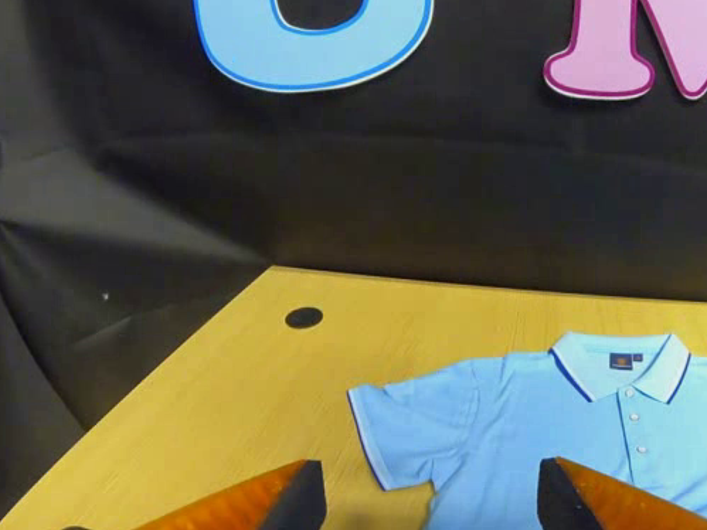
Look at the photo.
1. How long would a straight line from the surface at (x=122, y=455) to the surface at (x=415, y=40) be? Use meters. Answer in a sentence.
I get 0.563 m.
2. Is the surface at (x=578, y=455) less than 0.77 m from the camera? True or false?
True
3. Is the surface at (x=122, y=455) less than 0.78 m from the camera? True or false?
True
4. Report the point-to-point distance between the surface at (x=673, y=250) and the surface at (x=587, y=196). Use meters. Answer in a sentence.
It's about 0.150 m.
5. what depth is the surface at (x=415, y=40) at
Use meters. Tell me briefly.
Around 0.406 m.
6. If you measured straight from the surface at (x=550, y=398) to the surface at (x=524, y=271) with a ruler, what would you get? Use meters. Tell me briefly.
About 0.218 m.
7. Out of the surface at (x=524, y=271) and the surface at (x=550, y=398), which is closer in? Tell me briefly.
The surface at (x=550, y=398), I think.
